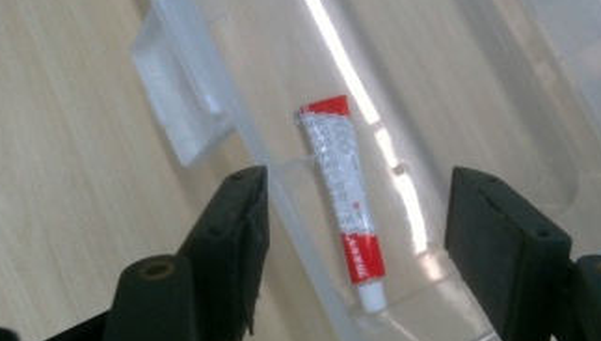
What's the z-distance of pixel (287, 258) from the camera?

Its depth is about 24.6 centimetres.

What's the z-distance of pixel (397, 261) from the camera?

Its depth is about 24.6 centimetres.

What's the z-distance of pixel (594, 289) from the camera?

Its depth is about 6.1 centimetres.

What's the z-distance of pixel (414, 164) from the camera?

Its depth is about 25.3 centimetres.

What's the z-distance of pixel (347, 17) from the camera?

Its depth is about 26.3 centimetres.

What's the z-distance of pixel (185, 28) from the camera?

Its depth is about 16.0 centimetres.

